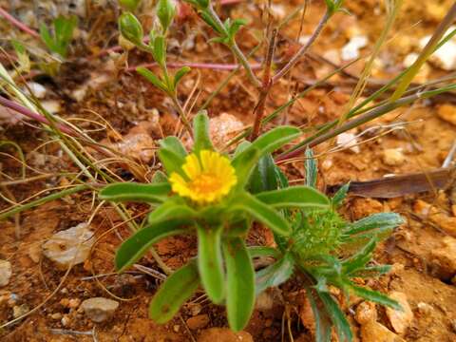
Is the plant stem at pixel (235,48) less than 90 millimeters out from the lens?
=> no
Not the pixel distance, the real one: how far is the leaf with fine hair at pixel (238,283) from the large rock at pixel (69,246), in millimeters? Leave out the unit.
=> 55
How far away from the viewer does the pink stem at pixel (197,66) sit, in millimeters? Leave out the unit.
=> 234
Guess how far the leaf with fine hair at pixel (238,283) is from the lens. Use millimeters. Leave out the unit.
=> 150
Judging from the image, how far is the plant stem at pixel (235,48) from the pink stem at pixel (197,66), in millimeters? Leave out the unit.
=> 55
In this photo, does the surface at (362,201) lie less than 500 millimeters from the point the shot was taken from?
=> yes
